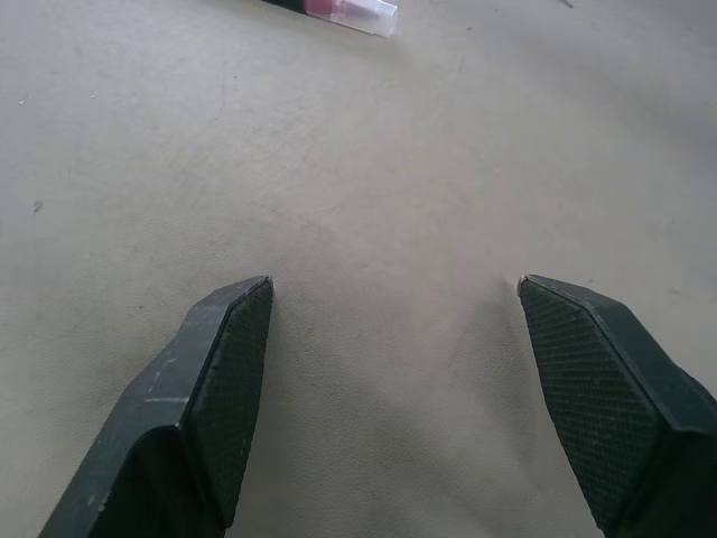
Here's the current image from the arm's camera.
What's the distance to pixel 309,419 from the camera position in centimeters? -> Roughly 9.3 centimeters
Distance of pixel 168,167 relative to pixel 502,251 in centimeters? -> Roughly 9.1 centimeters
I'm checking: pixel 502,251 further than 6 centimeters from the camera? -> Yes
